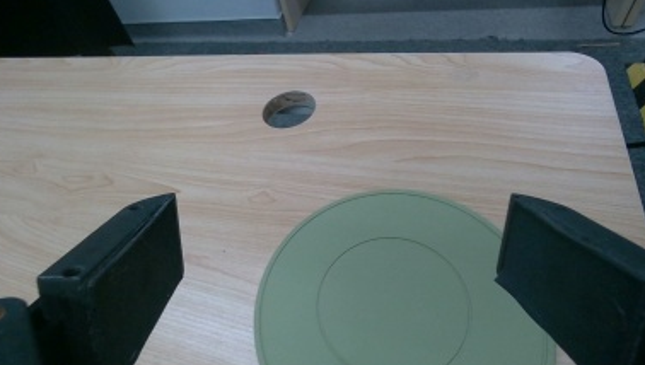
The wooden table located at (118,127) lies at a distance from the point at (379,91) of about 10.3 in.
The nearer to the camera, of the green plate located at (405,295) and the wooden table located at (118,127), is the green plate.
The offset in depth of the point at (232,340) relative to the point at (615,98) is -33.6 in.
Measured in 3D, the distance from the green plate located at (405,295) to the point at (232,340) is 4.1 in.
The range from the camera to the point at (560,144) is 10.4 in.
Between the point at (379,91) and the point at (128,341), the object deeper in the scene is the point at (379,91).
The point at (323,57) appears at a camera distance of 14.9 in.
